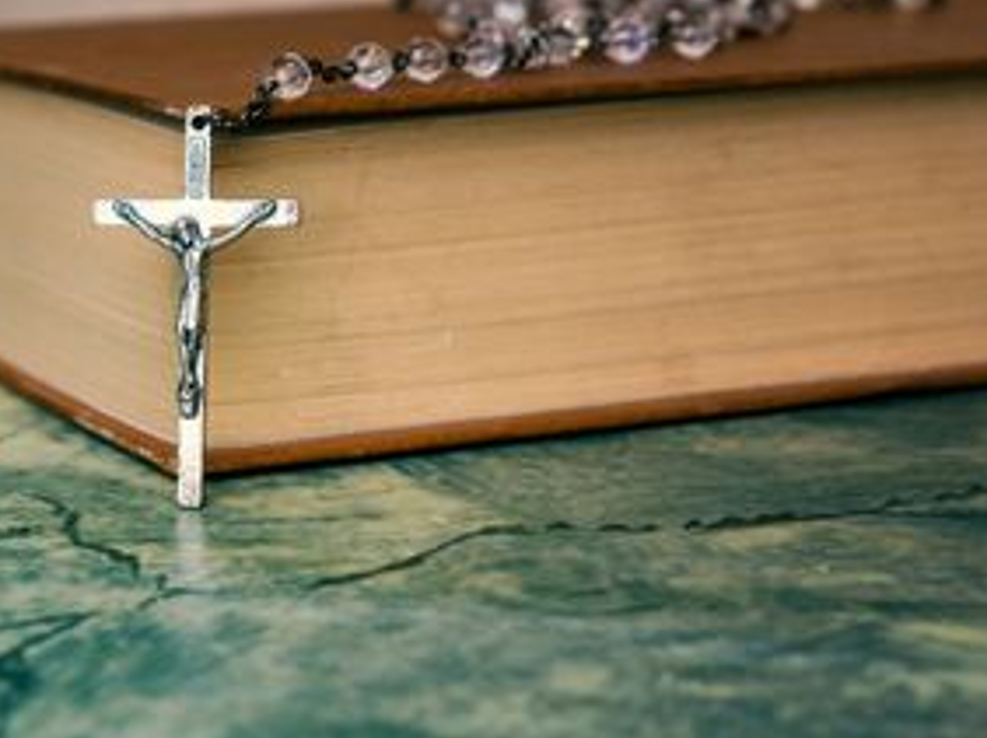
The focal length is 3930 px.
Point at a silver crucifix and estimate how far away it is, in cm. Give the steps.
Location: (194, 253)
Endpoints: (187, 505), (197, 106)
Apparent span = √((197 - 187)² + (505 - 106)²) = 399 px
Real span ≈ 4.2 cm
Distance = focal length · real span / apparent span = 3930 · 4.2 / 399 = 41.4 cm
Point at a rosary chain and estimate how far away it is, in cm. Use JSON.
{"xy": [593, 19], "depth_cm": 45.9}
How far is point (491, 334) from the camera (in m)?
0.44
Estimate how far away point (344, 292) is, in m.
0.43
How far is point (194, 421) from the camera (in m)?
0.42
